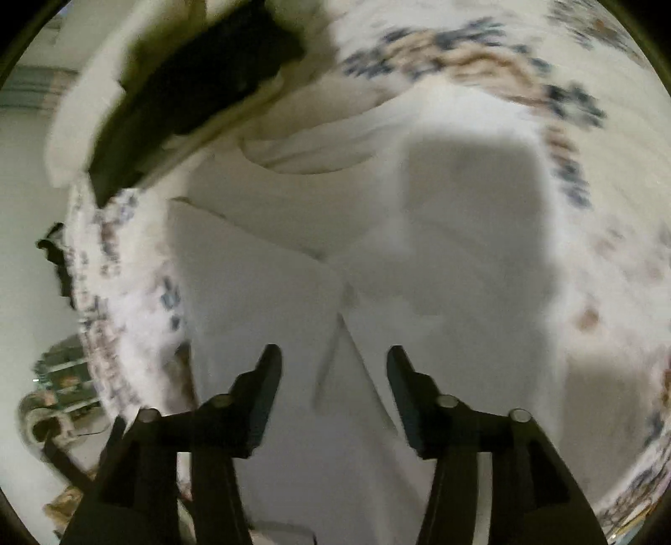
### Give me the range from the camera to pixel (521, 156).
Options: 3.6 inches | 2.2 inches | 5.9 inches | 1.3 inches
5.9 inches

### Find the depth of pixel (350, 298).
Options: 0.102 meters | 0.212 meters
0.212 meters

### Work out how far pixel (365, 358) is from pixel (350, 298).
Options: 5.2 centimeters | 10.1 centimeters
5.2 centimeters

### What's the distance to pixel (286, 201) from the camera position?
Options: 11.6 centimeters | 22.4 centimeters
22.4 centimeters

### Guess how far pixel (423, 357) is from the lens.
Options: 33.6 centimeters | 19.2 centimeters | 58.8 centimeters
19.2 centimeters

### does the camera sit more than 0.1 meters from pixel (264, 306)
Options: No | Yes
Yes

